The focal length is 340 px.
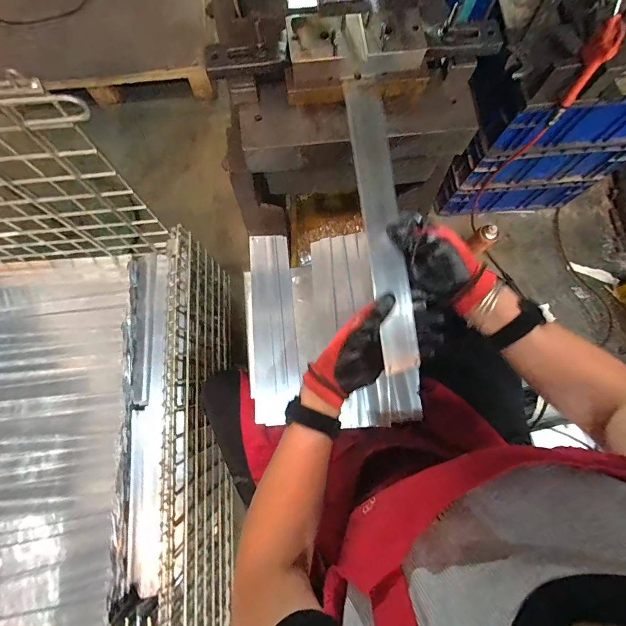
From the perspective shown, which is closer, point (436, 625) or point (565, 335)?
point (436, 625)

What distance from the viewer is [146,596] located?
2.069 feet

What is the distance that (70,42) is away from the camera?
1.21 m

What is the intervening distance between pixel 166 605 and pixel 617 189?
1689 millimetres

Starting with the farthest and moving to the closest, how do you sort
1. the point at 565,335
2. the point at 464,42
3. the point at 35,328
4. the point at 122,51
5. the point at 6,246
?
1. the point at 122,51
2. the point at 35,328
3. the point at 6,246
4. the point at 464,42
5. the point at 565,335

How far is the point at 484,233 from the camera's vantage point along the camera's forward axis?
1.06 meters

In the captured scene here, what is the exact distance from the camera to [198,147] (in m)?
1.24

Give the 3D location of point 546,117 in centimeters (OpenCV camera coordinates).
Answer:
(50.3, -42.2, 74.4)

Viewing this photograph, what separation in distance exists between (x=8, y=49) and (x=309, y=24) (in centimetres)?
135.7

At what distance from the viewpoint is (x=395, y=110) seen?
526 millimetres

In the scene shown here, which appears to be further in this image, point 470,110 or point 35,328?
point 35,328

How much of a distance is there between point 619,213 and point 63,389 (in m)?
1.82

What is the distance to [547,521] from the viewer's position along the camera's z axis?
221 millimetres

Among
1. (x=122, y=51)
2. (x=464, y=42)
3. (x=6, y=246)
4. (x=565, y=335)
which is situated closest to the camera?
(x=565, y=335)

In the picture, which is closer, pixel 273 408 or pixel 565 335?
pixel 565 335

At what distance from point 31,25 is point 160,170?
609 mm

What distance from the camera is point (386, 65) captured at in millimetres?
493

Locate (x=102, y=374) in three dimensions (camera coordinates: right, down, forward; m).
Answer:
(-0.566, 0.165, 0.922)

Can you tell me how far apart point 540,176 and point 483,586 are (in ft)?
3.94

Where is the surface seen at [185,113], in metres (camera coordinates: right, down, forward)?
(-0.465, -0.728, 1.253)

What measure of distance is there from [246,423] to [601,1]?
1.21 meters

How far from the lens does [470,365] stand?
1.703 feet

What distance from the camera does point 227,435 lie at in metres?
0.62
